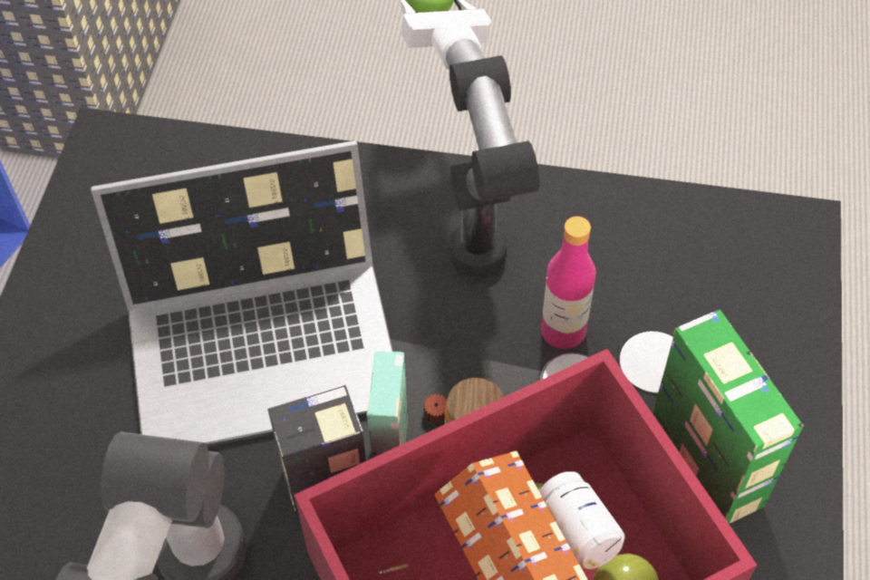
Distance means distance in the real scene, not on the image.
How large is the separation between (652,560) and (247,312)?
619 mm

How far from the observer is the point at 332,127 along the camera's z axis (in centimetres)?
298.3

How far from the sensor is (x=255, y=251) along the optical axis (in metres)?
1.712

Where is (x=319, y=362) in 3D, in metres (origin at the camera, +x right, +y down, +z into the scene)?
(-0.151, 0.094, 1.686)

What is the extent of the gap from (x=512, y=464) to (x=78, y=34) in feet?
5.261

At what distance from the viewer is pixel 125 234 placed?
1651 millimetres

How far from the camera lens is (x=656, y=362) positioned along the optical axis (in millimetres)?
1691

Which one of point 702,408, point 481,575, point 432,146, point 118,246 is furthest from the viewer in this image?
point 432,146

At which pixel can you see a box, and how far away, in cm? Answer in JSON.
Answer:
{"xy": [316, 438], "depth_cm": 145.3}

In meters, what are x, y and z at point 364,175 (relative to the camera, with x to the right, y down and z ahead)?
(-0.102, -0.166, 1.874)

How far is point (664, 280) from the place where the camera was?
1.767 metres

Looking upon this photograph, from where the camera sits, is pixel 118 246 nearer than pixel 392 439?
No

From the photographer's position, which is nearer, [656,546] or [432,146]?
[656,546]

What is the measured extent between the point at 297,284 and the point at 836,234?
75.4cm

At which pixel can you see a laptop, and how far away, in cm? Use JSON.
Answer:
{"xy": [245, 289], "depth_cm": 175.1}

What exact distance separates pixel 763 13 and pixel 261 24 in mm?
1234

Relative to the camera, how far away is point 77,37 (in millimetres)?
2609

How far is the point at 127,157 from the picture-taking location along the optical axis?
6.227ft

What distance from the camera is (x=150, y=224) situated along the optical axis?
164.9 cm
